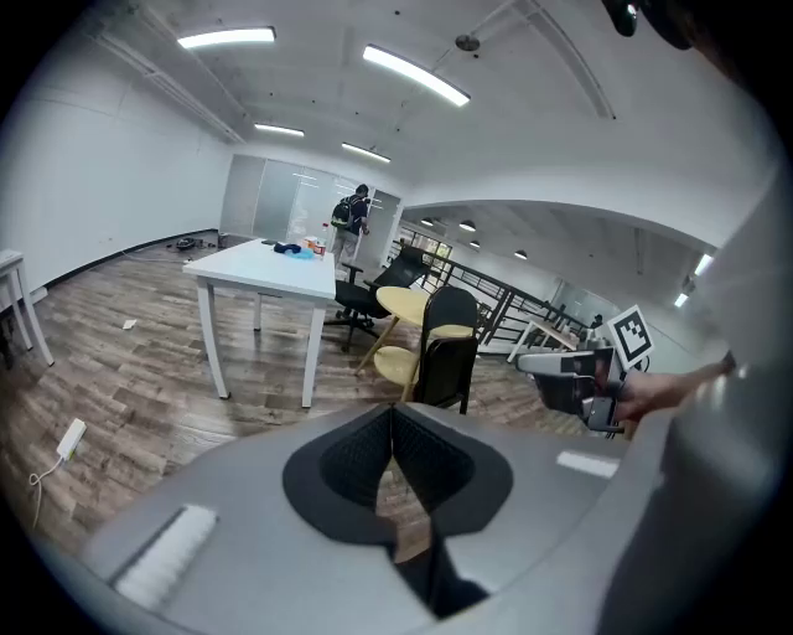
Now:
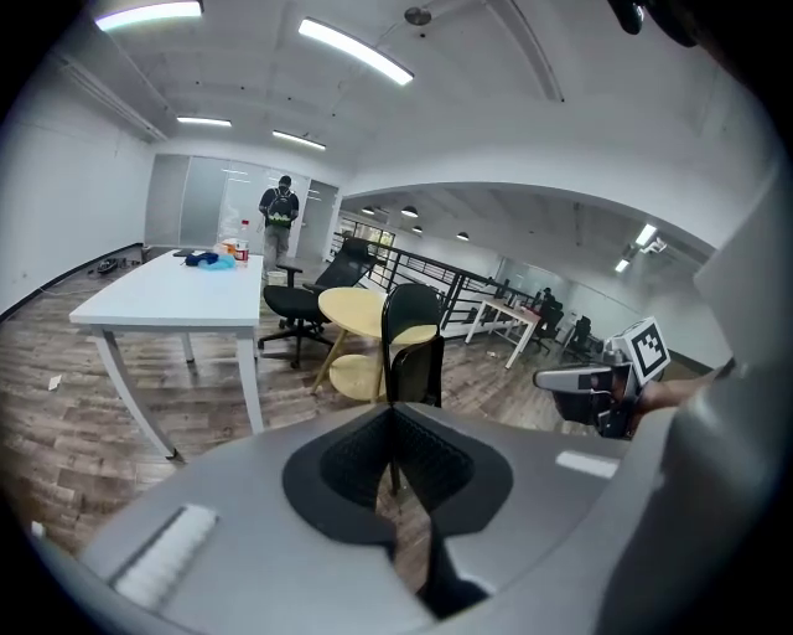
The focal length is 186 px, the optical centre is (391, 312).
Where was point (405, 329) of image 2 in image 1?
[444, 324]
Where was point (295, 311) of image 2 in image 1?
[354, 302]
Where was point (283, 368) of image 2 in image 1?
[334, 350]
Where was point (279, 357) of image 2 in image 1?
[332, 340]
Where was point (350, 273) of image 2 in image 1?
[403, 279]
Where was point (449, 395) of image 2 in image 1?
[479, 404]
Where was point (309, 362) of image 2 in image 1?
[356, 349]
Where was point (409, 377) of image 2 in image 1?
[440, 370]
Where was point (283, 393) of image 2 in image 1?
[331, 369]
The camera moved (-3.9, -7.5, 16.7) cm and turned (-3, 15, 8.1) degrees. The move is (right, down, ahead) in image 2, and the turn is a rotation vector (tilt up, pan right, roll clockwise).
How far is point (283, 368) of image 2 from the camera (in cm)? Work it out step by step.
Match in image 1: (334, 350)
Lens distortion: too large to triangulate
Depth by eye ≈ 126.1 cm
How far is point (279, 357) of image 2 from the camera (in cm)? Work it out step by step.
Match in image 1: (332, 340)
Lens distortion: too large to triangulate
Depth by eye ≈ 134.6 cm
